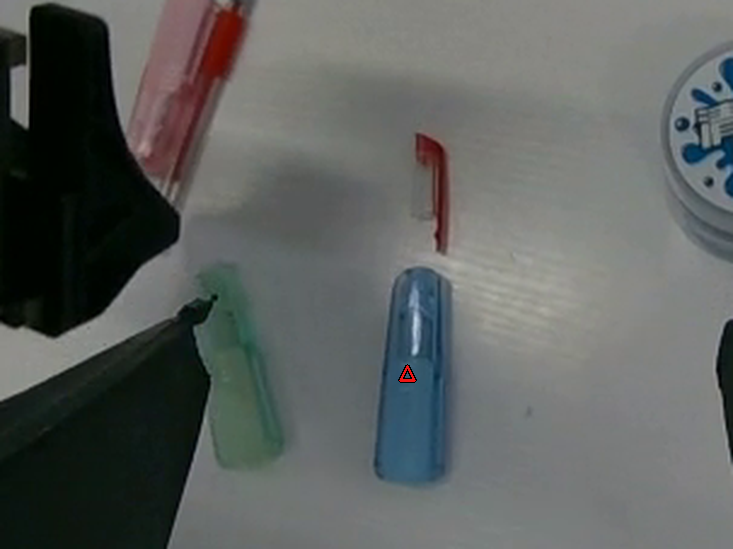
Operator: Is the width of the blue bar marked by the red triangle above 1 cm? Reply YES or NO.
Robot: YES
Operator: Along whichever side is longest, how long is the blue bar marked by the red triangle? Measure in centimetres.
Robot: 8.4 cm
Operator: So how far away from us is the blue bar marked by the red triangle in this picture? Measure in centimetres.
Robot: 37.0 cm
